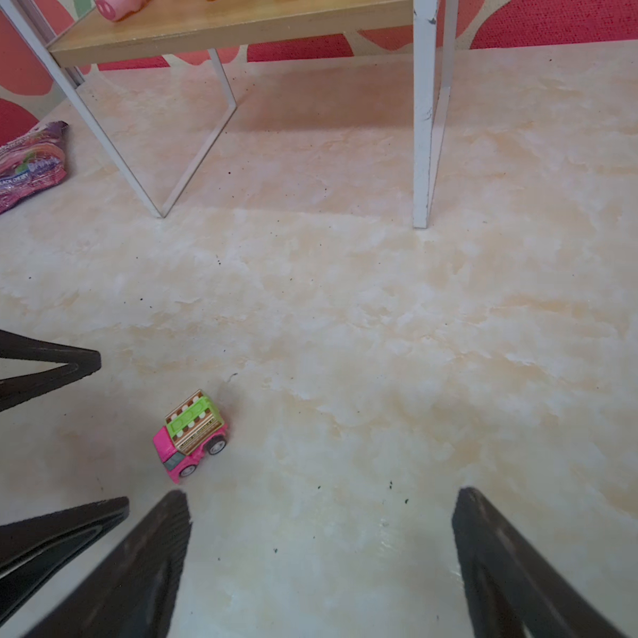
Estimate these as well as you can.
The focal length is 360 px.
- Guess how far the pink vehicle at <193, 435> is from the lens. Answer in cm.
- 22.4 cm
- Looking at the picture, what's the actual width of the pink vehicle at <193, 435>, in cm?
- 4.5 cm
